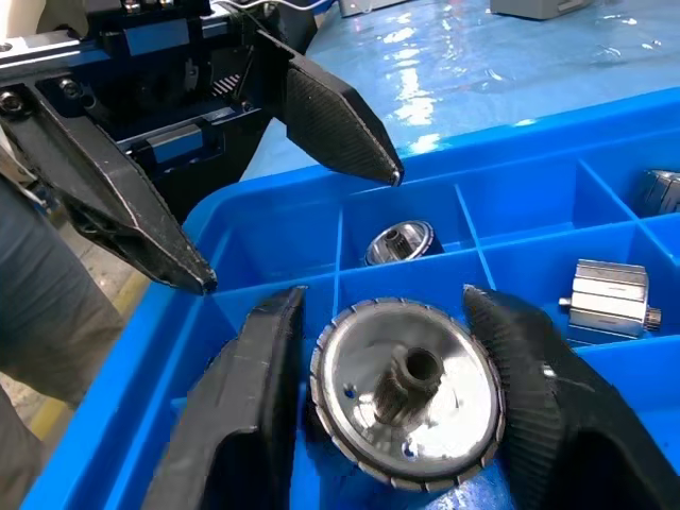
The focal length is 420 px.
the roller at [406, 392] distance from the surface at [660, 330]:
116 millimeters
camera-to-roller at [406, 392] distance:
73 millimeters
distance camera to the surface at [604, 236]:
147 millimeters
